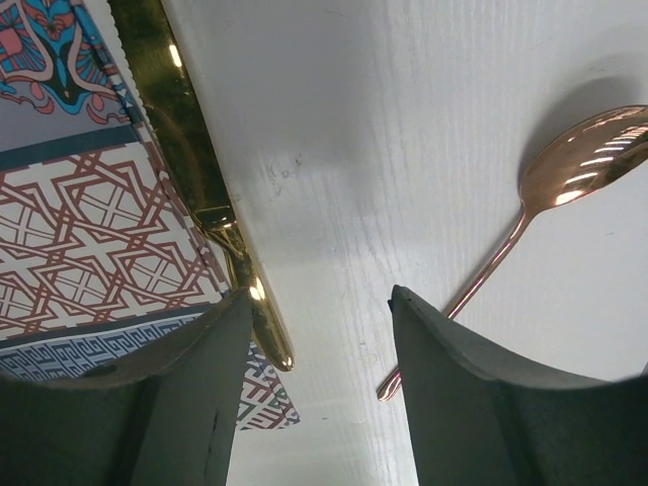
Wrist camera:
Compared with the jaws, is the copper spoon near [603, 147] on the left or the right?
a. left
b. right
b
gripper pushed 20 millimetres where it points... still short of the copper spoon near [603, 147]?
a. Yes
b. No
a
